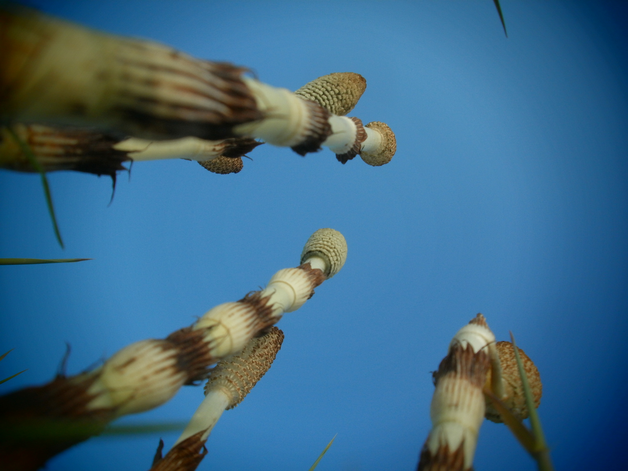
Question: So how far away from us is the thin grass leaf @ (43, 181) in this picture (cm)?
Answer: 14.4 centimetres

